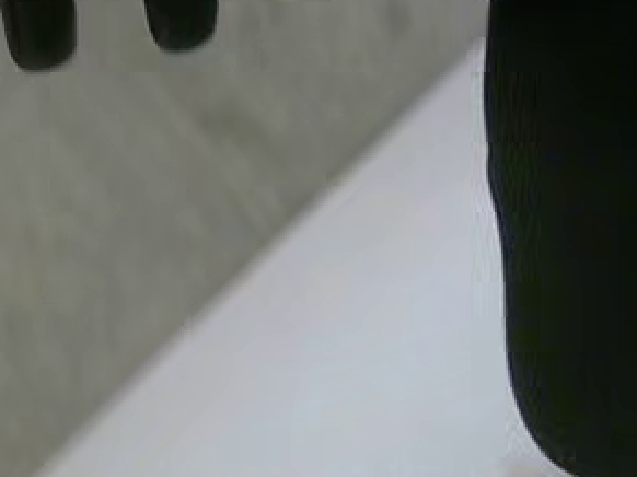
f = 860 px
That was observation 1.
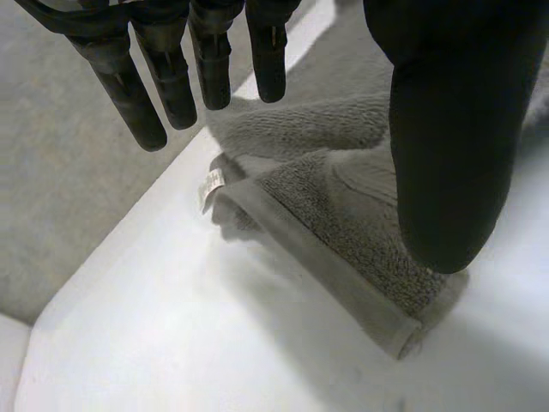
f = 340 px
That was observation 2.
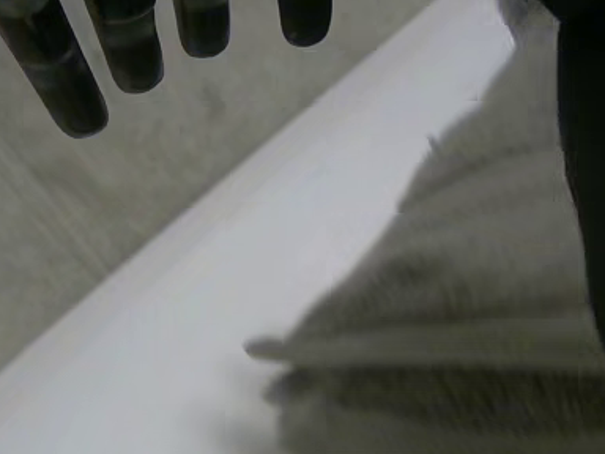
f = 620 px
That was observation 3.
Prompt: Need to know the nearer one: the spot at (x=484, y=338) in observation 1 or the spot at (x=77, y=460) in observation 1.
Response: The spot at (x=484, y=338) in observation 1

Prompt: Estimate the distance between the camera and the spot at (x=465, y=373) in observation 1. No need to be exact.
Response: About 44 cm

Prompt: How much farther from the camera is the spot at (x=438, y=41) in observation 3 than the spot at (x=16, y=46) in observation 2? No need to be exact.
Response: 19 cm

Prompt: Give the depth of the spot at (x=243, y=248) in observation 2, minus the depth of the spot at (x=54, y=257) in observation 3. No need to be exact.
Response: -31 cm

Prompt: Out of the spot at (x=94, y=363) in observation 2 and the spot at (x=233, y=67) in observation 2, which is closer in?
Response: The spot at (x=94, y=363) in observation 2

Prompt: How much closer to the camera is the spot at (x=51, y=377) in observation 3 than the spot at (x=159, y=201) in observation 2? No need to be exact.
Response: 8 cm

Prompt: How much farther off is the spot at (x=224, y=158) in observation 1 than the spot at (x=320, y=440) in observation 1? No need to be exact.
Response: About 25 cm

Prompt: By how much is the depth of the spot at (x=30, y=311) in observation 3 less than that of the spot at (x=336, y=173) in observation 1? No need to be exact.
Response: 16 cm

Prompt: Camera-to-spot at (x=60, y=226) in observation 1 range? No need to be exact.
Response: About 65 cm

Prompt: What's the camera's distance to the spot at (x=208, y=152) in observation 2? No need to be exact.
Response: About 55 cm

